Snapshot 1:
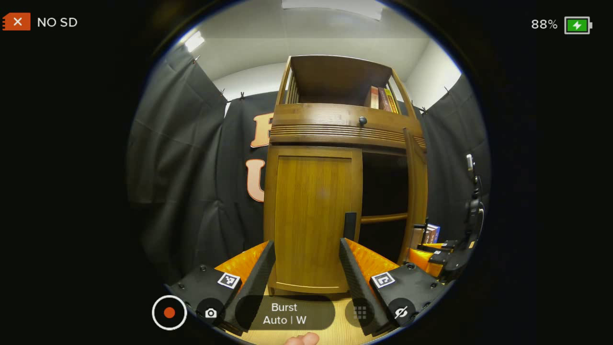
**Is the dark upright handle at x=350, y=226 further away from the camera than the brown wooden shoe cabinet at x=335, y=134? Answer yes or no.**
no

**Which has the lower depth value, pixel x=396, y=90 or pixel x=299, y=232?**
pixel x=299, y=232

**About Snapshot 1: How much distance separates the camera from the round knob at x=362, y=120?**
about 14.7 inches

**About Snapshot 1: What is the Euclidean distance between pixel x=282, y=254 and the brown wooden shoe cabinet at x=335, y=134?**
about 15.4 inches

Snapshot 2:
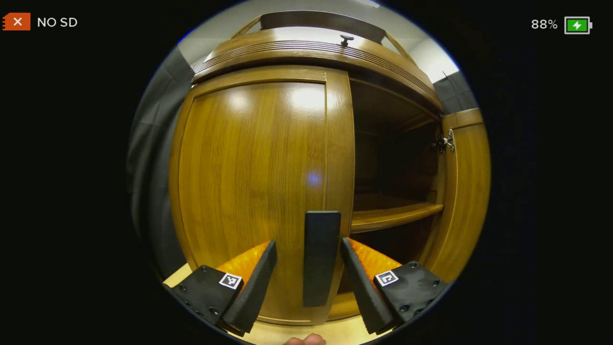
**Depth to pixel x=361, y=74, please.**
about 6.2 inches

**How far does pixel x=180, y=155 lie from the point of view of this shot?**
about 5.7 inches

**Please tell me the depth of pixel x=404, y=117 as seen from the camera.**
about 10.3 inches

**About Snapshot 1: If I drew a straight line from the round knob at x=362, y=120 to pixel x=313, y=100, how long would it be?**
about 22.3 inches

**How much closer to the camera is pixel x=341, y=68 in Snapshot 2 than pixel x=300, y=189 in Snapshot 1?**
8.9 inches

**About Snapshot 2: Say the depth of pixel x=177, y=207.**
about 5.5 inches

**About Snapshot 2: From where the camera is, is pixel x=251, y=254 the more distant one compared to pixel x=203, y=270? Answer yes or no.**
yes

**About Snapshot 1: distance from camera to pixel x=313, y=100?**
about 32.1 inches

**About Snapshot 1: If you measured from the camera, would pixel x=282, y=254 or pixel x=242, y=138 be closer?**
pixel x=282, y=254

